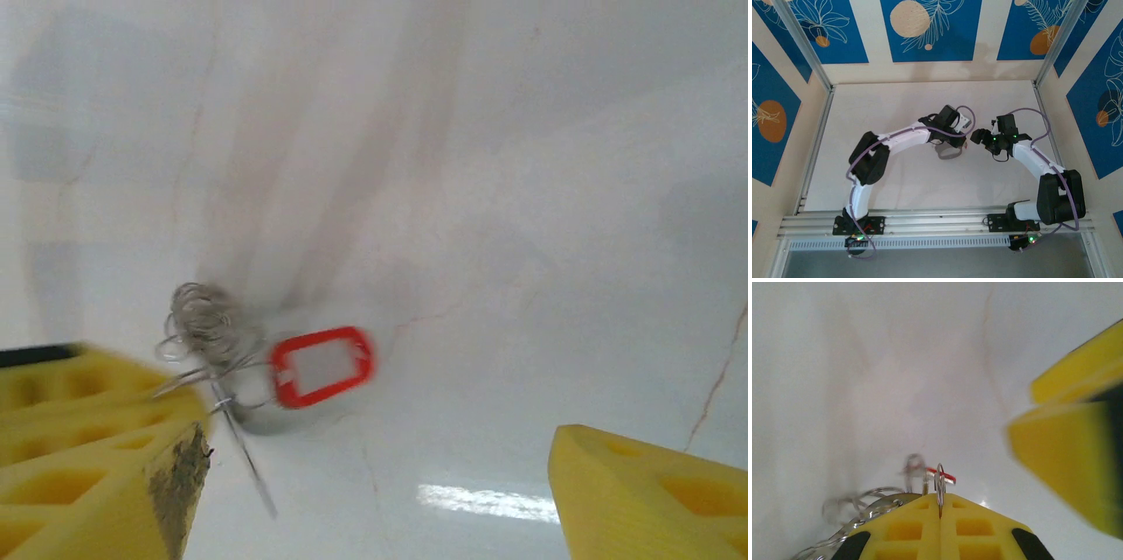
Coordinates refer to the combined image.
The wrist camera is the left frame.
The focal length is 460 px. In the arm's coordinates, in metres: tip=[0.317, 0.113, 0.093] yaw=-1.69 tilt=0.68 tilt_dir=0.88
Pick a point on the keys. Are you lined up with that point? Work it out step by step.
Keys: at (325, 365)
Spot straight below the gripper: (512, 351)
Error right in the picture ~ -0.087 m
Error up in the picture ~ -0.022 m
Picture right, in the arm's axes = (cos(yaw), sin(yaw)) = (cos(-1.69), sin(-1.69)) = (-0.119, -0.993)
Picture up, in the arm's axes = (-sin(yaw), cos(yaw)) = (0.993, -0.119)
Move = error right * picture right + error up * picture up = -0.087 * (-0.119, -0.993) + (-0.022) * (0.993, -0.119) = (-0.011, 0.089) m
New position = tip + move = (0.317, 0.113) + (-0.011, 0.089) = (0.306, 0.202) m
Distance to move = sqrt((-0.011)**2 + 0.089**2) = 0.090 m
Lined up (within 0.02 m)? 0.090 >= 0.02, so no
